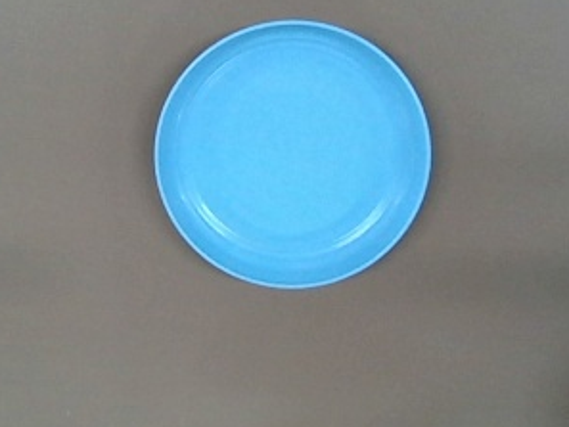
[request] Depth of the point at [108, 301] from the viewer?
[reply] I'd estimate 59.9 cm.
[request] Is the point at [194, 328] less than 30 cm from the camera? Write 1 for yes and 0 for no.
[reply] 0
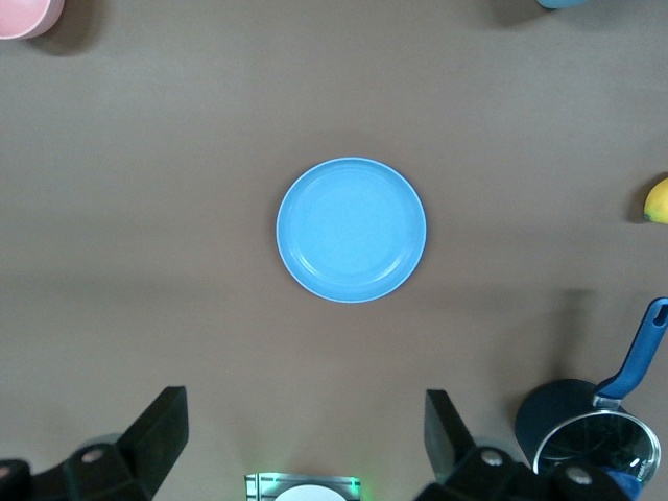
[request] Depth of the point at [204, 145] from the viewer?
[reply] I'd estimate 53.3 cm.
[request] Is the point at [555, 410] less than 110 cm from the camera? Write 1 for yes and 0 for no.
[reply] 1
